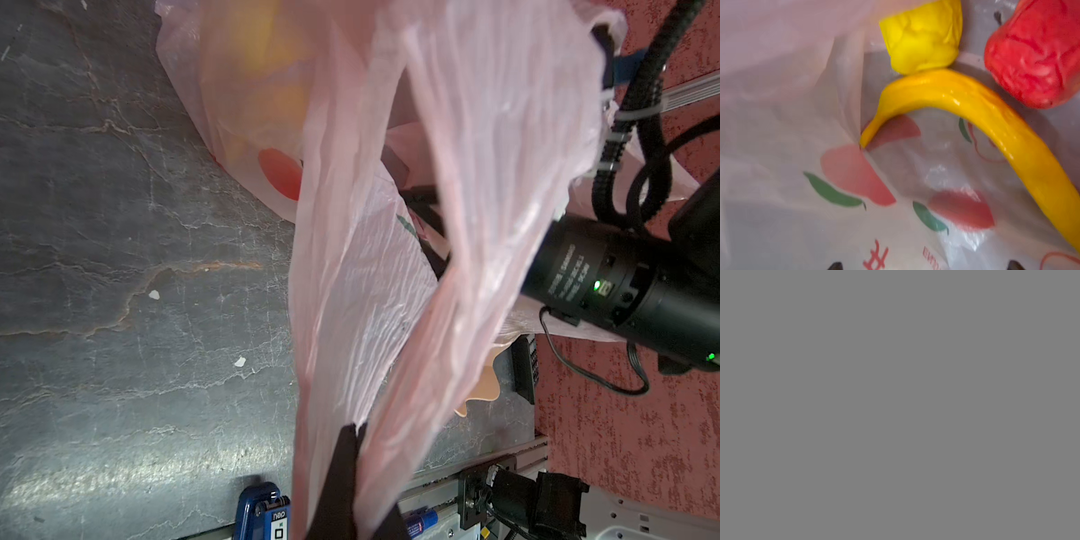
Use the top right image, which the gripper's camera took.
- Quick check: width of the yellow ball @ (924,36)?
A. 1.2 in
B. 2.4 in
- B
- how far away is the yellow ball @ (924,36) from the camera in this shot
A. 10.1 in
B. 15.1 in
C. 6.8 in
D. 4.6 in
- C
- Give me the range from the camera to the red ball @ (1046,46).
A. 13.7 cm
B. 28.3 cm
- A
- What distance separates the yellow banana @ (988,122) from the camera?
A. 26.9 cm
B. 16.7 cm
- B
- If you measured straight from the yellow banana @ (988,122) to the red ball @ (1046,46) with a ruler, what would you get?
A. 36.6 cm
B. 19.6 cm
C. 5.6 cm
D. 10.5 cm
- C
